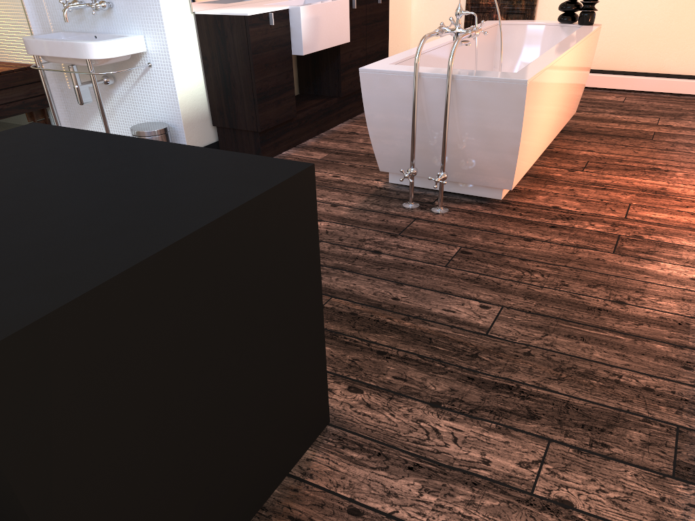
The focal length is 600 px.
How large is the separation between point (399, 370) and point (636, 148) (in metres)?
2.82

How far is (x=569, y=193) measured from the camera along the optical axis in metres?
3.21

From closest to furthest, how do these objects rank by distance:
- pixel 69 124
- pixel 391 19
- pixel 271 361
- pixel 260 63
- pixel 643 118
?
pixel 271 361 → pixel 260 63 → pixel 69 124 → pixel 643 118 → pixel 391 19

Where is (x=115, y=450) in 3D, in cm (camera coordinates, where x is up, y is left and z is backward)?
(-26, 37, -95)

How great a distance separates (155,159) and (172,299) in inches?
18.6

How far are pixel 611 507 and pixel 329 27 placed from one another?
11.1 feet

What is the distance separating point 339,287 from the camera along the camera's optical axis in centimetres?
237

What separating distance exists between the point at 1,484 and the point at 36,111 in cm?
367

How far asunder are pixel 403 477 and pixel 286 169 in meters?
0.84

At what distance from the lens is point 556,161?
3.68 meters

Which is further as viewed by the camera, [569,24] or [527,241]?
[569,24]

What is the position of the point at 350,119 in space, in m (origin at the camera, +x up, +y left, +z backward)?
(1.28, -0.02, -4.66)

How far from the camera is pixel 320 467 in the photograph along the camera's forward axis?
158 cm

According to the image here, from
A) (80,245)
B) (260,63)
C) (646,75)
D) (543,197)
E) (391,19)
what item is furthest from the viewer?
(391,19)

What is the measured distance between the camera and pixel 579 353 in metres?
1.97

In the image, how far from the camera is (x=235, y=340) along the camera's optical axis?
117cm

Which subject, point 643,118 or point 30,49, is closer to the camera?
point 30,49

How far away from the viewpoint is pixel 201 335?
106cm

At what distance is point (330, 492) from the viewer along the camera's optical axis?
1.51 m

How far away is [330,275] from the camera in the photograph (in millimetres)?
2466

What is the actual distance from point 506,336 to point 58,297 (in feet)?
5.17

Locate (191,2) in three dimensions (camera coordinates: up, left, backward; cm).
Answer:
(160, 88, -340)

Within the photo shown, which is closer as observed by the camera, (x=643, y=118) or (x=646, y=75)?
(x=643, y=118)
